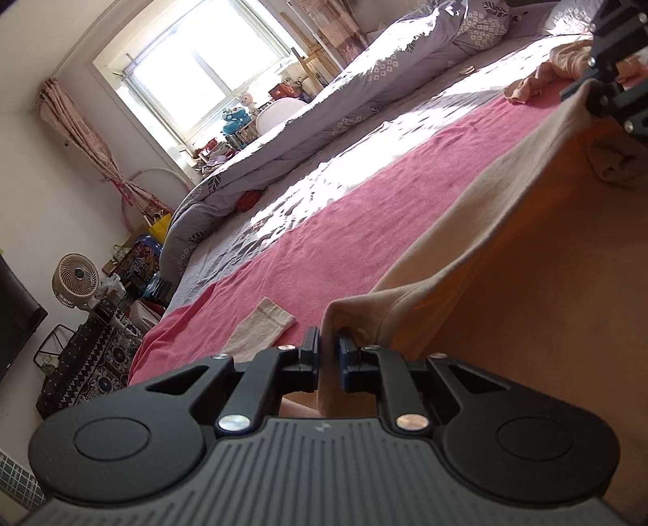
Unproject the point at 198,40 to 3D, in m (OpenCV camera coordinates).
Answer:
(-1.318, -2.322, 2.302)

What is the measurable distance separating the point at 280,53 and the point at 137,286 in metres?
2.52

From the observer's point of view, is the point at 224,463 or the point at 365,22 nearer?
the point at 224,463

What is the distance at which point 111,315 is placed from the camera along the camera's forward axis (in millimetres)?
1293

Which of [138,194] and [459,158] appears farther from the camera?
[138,194]

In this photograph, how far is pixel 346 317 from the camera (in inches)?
5.80

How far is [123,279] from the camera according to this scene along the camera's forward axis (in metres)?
1.61

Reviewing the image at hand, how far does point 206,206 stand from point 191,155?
2209mm

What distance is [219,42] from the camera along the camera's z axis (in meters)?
2.38

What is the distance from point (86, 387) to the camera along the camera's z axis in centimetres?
98.0

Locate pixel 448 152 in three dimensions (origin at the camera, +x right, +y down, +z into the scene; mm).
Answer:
(198, -180, 438)

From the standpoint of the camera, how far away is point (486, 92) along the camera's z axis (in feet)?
1.86

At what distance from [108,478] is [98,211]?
2.79 metres

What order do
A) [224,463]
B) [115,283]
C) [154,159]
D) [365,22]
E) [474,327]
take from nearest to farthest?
[224,463] → [474,327] → [115,283] → [365,22] → [154,159]

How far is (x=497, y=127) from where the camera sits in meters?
0.41

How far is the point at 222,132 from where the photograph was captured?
275.0cm

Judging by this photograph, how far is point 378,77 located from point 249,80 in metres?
2.31
